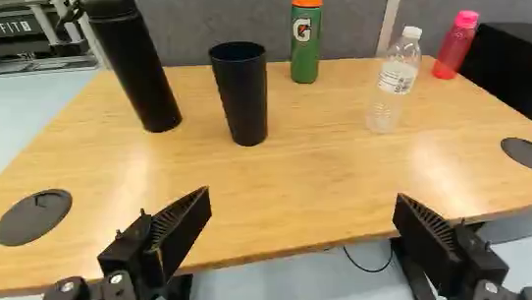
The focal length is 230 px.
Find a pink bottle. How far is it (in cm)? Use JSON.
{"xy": [456, 40], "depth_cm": 61.5}
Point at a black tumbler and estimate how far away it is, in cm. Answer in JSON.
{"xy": [239, 62], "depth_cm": 33.3}
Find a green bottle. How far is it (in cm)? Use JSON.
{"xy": [306, 3], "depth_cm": 52.0}
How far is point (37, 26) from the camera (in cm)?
208.9
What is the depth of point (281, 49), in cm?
76.1
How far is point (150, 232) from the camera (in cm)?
12.0
